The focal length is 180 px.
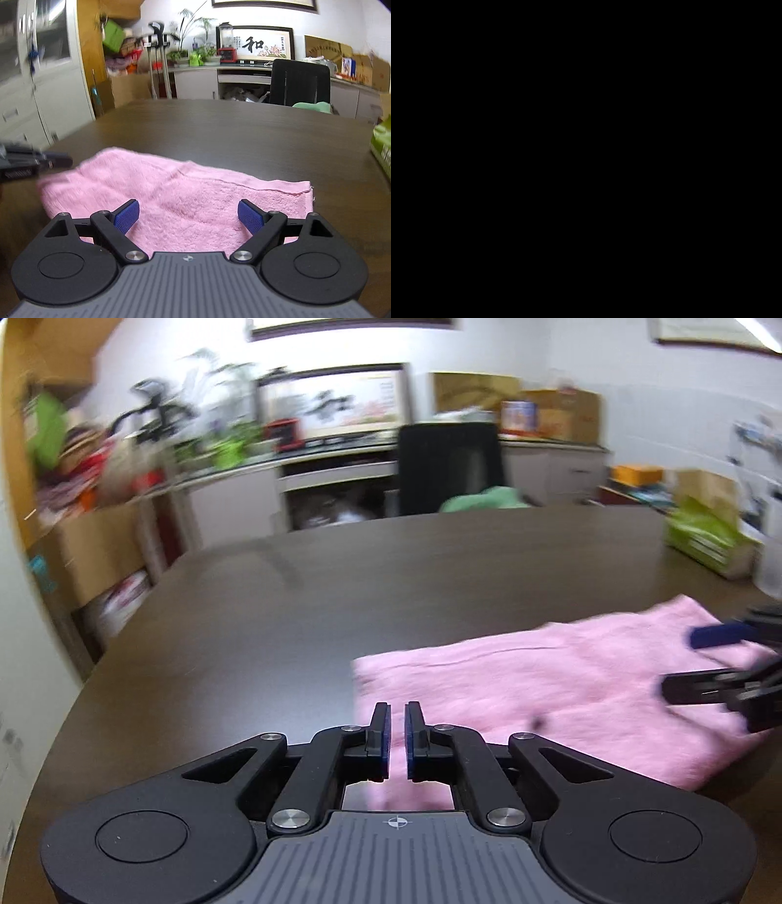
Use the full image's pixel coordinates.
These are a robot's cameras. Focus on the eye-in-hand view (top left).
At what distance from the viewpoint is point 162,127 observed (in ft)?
1.29

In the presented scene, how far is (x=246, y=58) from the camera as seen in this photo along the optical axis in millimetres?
1669

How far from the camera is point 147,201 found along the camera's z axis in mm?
181

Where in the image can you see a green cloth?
(312, 108)

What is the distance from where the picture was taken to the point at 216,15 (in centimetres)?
155.2

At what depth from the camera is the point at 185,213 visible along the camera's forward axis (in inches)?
6.48

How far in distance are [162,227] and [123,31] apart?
7.862 feet

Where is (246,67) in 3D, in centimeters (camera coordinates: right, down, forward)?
(45.5, -74.9, 130.0)

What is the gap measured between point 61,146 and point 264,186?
1.522 ft

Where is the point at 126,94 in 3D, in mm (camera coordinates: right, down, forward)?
(-600, -602, 1540)

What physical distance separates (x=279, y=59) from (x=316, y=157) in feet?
3.71

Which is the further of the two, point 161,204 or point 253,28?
point 253,28

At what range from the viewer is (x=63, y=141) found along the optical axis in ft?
1.36

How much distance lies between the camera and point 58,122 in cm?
95.1

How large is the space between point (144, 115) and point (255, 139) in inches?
12.46

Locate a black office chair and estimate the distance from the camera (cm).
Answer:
(300, 83), 100.9 cm

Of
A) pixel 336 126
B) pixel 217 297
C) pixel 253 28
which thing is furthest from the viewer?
pixel 253 28

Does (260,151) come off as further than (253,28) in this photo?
No

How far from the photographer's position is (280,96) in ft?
3.63
